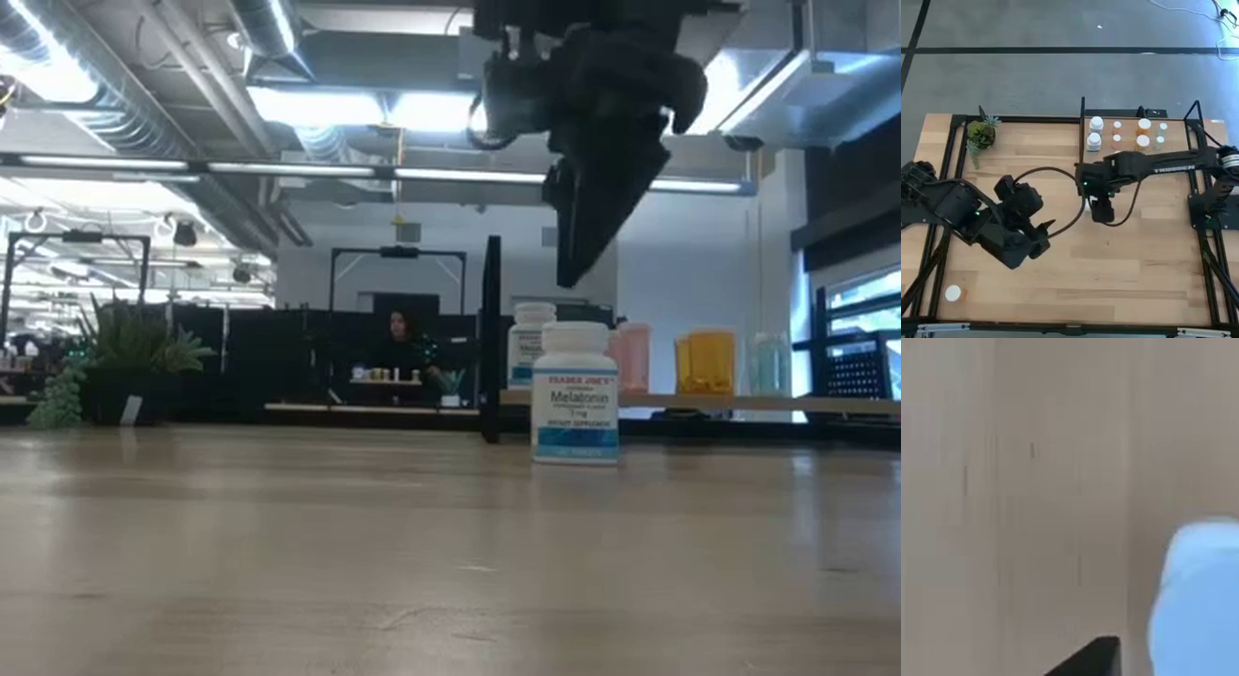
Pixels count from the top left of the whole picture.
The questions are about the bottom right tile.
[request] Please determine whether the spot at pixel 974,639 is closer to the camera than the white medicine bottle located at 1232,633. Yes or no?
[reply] no
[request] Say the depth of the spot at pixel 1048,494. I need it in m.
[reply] 0.221 m
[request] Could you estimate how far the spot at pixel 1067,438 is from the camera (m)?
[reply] 0.219 m
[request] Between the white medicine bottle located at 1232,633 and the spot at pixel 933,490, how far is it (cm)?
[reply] 13.3 cm
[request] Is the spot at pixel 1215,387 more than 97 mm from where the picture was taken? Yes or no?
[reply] yes
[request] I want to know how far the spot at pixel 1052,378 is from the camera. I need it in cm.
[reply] 22.0 cm
